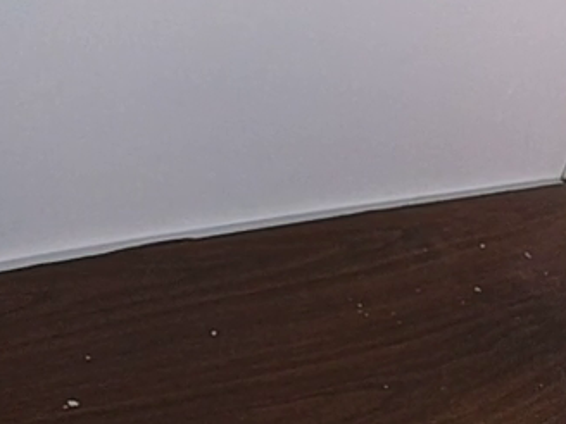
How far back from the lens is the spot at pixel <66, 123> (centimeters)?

I'd estimate 51.7 cm.

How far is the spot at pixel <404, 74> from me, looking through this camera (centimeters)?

64.0 cm, roughly.

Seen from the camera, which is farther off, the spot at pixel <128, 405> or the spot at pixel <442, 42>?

The spot at pixel <442, 42> is further away.

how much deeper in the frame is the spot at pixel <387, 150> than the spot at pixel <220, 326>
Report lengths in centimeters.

Depth difference is 19.1 cm.

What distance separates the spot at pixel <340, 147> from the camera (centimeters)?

Around 66.3 cm.

